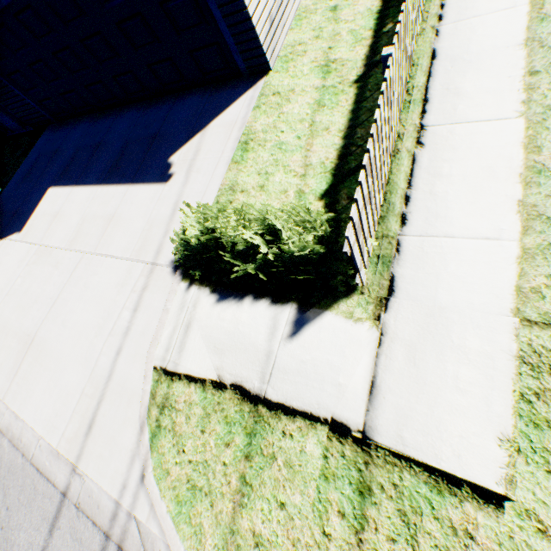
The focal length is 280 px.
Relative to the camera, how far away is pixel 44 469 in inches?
168

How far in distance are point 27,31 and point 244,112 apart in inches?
260

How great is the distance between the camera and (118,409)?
13.6ft

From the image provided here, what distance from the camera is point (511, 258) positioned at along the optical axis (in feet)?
9.52

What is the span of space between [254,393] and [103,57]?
30.2ft

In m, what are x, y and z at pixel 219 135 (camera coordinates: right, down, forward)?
(-1.21, -3.06, 6.02)

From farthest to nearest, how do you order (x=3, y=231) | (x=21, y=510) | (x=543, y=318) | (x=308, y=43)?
1. (x=3, y=231)
2. (x=308, y=43)
3. (x=21, y=510)
4. (x=543, y=318)

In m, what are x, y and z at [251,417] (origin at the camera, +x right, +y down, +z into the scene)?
(-0.28, 1.71, 3.30)

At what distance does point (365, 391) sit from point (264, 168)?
4018mm

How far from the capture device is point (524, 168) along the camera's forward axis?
3199mm

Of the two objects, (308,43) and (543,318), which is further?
(308,43)

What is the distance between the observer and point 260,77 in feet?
20.6

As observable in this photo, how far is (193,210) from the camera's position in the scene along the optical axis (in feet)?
15.0

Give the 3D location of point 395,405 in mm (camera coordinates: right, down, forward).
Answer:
(1218, 1314, 2793)

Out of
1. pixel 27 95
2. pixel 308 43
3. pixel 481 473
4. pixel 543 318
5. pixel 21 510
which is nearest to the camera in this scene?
pixel 481 473

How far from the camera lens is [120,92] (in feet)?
27.0

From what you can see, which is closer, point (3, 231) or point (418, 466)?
point (418, 466)

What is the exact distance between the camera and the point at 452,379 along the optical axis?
8.84 ft

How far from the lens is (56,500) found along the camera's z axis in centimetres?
399

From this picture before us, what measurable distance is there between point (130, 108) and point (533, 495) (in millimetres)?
11315

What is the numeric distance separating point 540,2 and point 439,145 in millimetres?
2749

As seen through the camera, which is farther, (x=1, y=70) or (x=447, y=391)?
(x=1, y=70)

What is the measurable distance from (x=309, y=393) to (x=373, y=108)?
4551 millimetres
